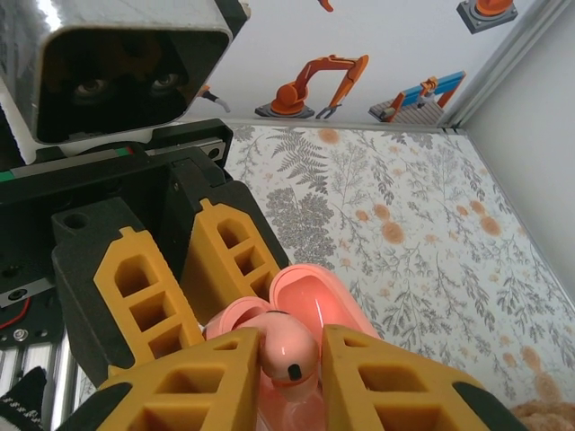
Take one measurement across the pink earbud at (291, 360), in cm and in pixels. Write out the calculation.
Actual size ≈ 2.5 cm
Endpoints: (264, 312), (311, 394)
Size in the image = √((311 - 264)² + (394 - 312)²) = 95 px
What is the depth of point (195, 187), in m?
0.126
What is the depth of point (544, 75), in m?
0.659
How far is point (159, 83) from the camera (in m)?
0.086
